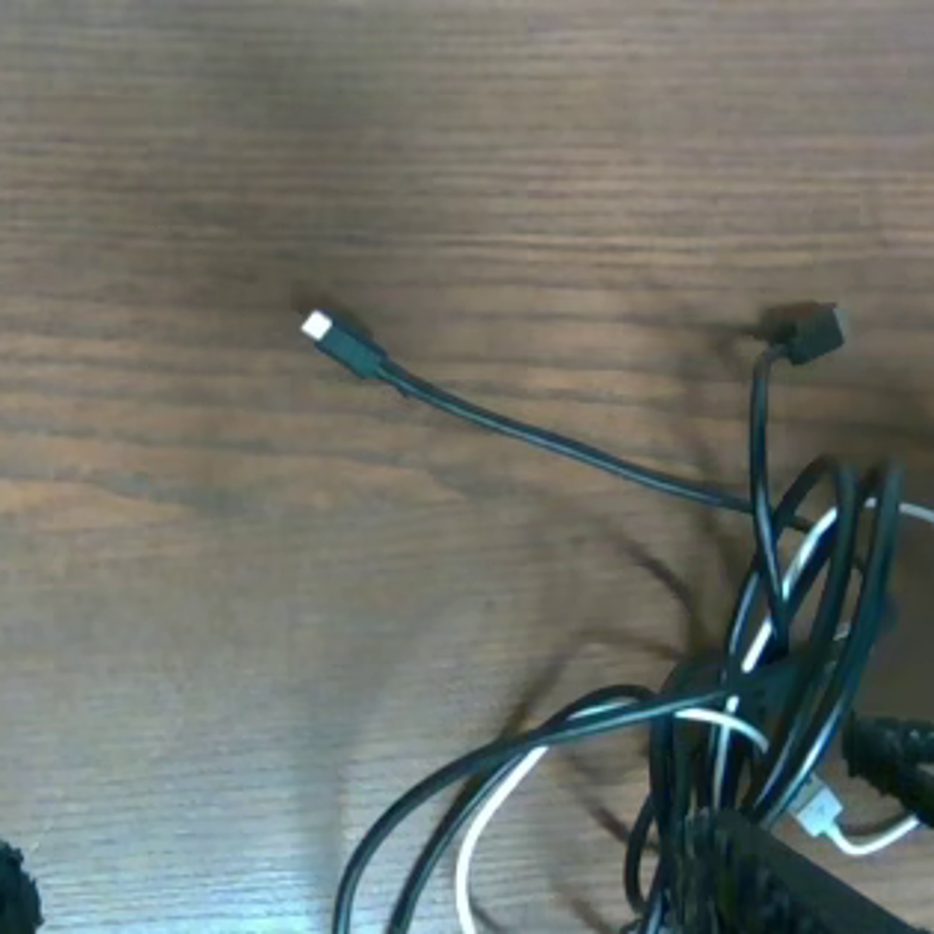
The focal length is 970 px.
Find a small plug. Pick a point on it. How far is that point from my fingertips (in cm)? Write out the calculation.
Where the fingertips would meet: pixel (336, 875), depth ~ 9.5 cm
Small plug: pixel (333, 336), depth ~ 31.6 cm
Forward = object depth - fingertip depth = 31.6 - 9.5 = 22.1 cm
Right of the fingertips ~ -0.3 cm
Down from the fingertips ~ -9.9 cm
Total distance = sqrt(forward**2 + right**2 + down**2) = sqrt(22.1**2 + (-0.3)**2 + (-9.9)**2) = 24.2 cm
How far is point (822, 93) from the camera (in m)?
0.360
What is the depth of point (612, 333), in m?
0.335
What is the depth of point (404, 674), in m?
0.310
